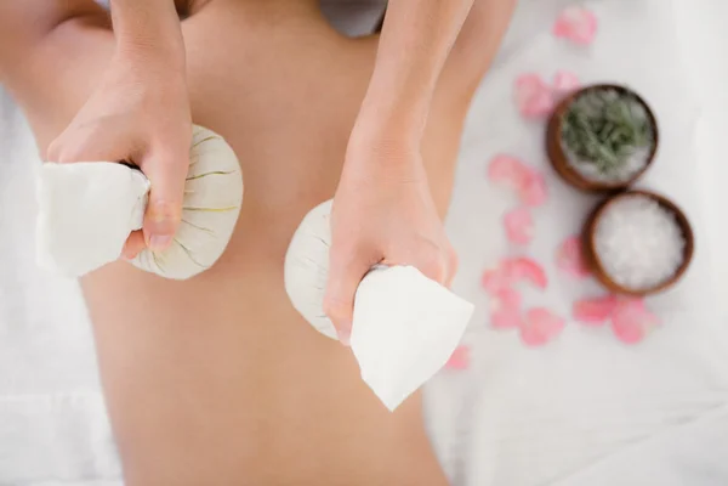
how wide is the wooden bowl located at x=562, y=156, more than 0.056 metres?
A) No
B) Yes
B)
Give me the direct distance from the wooden bowl with green herbs located at x=602, y=137 to the wooden bowl located at x=562, y=156.
A) 0.009 metres
B) 0.015 metres
C) 0.023 metres
D) 0.037 metres
D)
I'd like to know the width of the wooden bowl with green herbs located at x=602, y=137.
A) 0.298 metres
B) 0.172 metres
C) 0.099 metres
C)
what is distance of the wooden bowl with green herbs located at x=602, y=137 to the camera
A) 0.362 metres
B) 0.178 metres
C) 0.736 metres
C)
